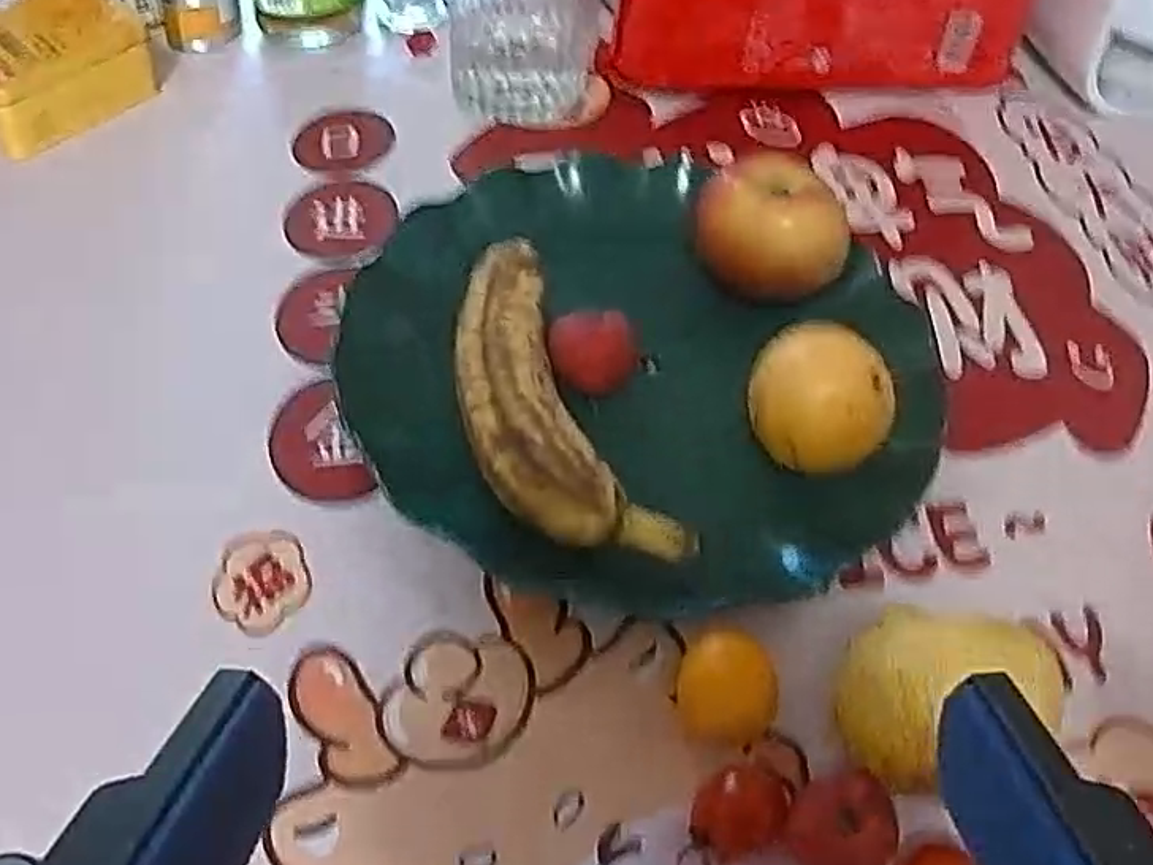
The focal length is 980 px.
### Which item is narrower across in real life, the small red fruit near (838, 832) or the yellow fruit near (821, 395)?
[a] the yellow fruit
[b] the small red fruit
b

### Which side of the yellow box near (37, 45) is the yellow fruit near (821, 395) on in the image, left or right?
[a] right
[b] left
a

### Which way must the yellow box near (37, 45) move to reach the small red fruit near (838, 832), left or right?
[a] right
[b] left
a

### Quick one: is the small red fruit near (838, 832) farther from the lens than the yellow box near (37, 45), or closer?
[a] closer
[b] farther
a

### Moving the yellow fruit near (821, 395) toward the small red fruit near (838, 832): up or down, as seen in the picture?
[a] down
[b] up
a

